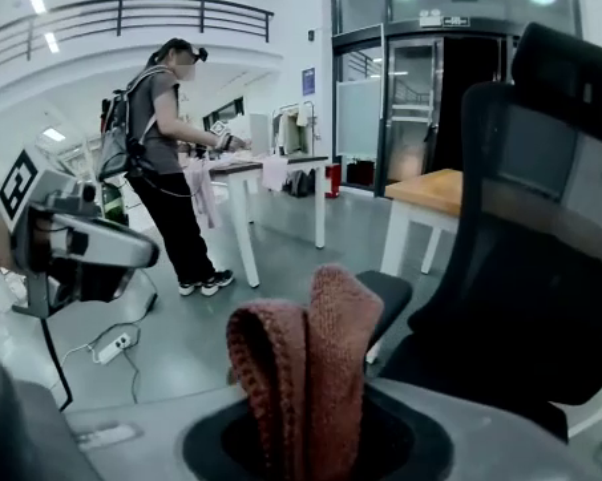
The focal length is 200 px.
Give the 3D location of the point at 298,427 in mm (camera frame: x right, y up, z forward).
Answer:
(-3, -73, 60)

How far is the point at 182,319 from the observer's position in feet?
3.597

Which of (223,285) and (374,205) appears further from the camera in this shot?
(374,205)

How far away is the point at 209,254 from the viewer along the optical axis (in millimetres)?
1820

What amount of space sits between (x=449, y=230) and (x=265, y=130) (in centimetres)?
440.2

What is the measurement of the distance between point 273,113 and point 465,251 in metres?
4.311

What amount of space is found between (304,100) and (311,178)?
1.387 m

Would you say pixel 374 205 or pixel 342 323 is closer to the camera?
pixel 342 323

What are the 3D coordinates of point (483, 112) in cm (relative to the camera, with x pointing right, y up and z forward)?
(30.8, 24.4, 25.1)

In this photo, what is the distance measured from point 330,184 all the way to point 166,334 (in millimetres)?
2829

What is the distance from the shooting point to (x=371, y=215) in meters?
2.439

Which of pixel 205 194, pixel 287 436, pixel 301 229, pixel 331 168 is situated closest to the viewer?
pixel 287 436

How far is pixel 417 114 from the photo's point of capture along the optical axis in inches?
92.65

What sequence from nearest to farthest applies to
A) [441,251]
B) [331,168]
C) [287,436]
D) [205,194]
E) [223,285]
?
[287,436]
[205,194]
[223,285]
[441,251]
[331,168]

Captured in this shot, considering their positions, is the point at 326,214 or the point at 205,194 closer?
the point at 205,194

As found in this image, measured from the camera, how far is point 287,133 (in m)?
3.211

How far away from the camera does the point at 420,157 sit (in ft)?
8.314

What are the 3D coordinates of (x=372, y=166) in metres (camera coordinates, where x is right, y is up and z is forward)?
(1.169, 1.262, 3.209)

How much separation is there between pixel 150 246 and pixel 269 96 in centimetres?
469.6

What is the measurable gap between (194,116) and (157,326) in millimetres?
7648

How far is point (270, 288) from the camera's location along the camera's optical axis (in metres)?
1.298

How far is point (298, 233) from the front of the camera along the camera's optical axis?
2077 mm

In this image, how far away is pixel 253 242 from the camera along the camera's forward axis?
76.90 inches
